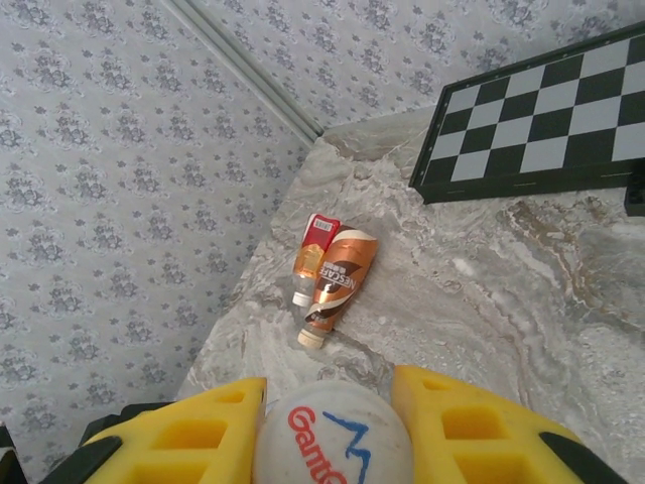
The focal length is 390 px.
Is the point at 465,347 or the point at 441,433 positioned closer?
the point at 441,433

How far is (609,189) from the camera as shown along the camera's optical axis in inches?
14.87

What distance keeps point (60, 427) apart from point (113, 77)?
570 mm

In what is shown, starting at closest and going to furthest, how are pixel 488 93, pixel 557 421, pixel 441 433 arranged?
pixel 441 433
pixel 557 421
pixel 488 93

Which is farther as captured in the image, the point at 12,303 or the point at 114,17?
the point at 114,17

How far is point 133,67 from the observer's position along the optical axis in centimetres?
65.2

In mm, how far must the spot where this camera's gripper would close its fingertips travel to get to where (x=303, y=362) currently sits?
451

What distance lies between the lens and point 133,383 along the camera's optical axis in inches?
27.19

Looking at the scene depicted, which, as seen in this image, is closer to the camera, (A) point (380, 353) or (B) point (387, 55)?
(A) point (380, 353)

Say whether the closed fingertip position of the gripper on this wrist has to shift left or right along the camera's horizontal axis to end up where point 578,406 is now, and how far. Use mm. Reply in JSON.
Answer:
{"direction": "right", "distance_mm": 199}

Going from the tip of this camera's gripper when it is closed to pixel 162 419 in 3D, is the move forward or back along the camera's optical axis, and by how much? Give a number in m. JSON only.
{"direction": "back", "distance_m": 0.025}

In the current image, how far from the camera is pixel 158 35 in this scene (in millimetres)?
674

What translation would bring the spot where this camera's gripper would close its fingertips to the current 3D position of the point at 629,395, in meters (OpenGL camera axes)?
(0.226, -0.078, -0.196)

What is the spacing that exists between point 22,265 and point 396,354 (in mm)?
552

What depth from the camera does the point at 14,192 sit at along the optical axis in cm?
56.4

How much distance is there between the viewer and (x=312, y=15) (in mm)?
606

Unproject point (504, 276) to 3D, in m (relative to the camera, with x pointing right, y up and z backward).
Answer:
(0.185, -0.035, -0.402)

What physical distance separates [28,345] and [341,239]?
0.501 metres

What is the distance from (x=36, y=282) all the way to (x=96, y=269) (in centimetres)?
8.1

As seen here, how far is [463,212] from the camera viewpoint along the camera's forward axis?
48.0 cm

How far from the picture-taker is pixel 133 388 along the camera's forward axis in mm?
691

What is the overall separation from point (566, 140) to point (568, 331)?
0.188 metres

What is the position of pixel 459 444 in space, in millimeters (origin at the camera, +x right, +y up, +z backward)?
(21, -31, -60)

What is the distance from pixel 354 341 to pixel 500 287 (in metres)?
0.184

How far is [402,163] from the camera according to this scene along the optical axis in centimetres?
60.6

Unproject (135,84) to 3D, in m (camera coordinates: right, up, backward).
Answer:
(-0.317, 0.266, -0.657)

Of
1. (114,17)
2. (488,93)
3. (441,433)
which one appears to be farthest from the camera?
(114,17)
